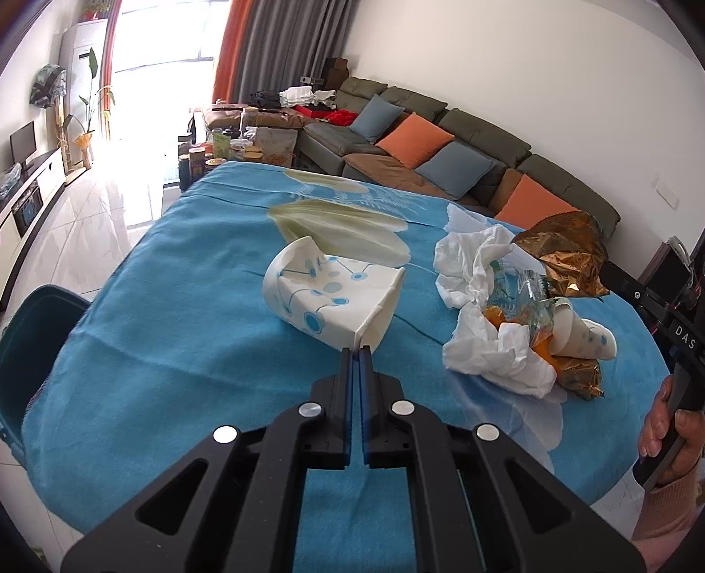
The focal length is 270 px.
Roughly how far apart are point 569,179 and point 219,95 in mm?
3419

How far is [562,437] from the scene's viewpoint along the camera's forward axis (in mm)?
146

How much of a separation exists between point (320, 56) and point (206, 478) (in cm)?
380.9

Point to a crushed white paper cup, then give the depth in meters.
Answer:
[327,300], 0.141 meters

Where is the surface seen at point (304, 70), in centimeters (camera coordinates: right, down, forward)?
(-60.0, -266.1, 256.4)

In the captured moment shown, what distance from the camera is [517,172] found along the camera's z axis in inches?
48.90

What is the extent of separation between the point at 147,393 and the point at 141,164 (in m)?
2.735

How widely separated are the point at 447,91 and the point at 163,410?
2399mm

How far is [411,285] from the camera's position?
0.760 feet

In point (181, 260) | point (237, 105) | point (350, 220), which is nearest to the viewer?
point (181, 260)

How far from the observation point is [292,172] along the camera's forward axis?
339mm

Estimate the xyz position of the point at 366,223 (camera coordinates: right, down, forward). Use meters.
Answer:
(0.015, -0.066, 0.284)

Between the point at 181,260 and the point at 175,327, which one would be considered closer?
the point at 175,327

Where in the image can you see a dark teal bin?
(27,340)

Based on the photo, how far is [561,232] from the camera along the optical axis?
0.571 ft

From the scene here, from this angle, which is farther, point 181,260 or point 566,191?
point 566,191

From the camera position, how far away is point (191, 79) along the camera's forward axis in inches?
89.25

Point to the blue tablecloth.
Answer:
(174, 336)

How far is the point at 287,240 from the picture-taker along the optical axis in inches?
9.14

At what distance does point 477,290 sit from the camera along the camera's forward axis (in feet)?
0.770
